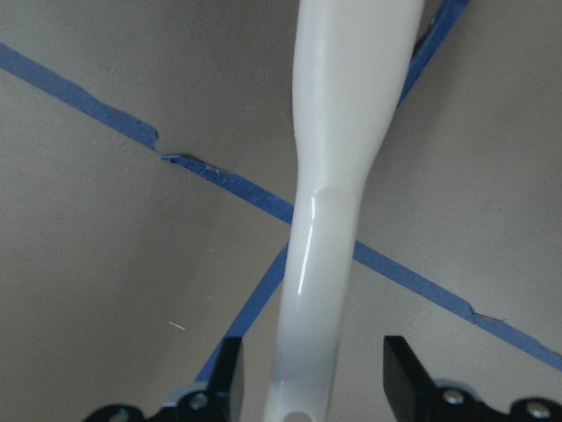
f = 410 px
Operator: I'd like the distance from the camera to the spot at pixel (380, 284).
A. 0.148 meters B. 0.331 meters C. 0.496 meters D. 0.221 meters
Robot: D.
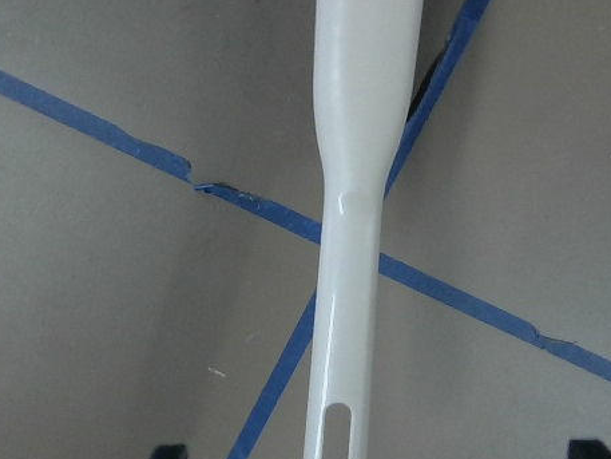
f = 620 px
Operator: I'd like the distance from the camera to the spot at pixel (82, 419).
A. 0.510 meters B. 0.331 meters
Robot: B.
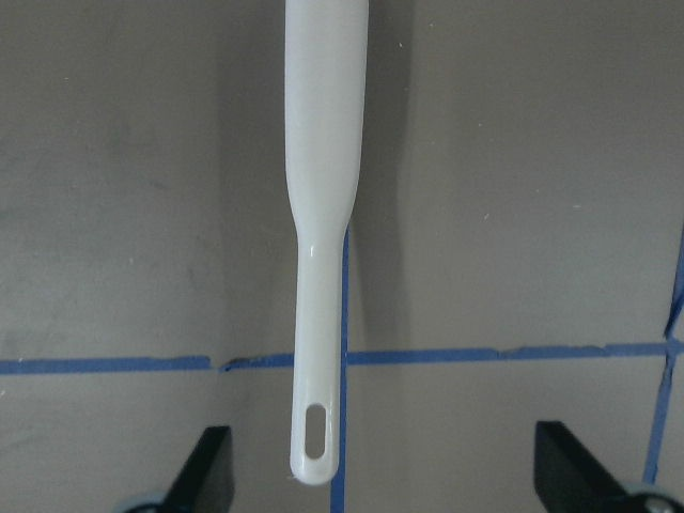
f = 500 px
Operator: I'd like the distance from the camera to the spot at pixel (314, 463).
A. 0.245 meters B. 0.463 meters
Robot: A.
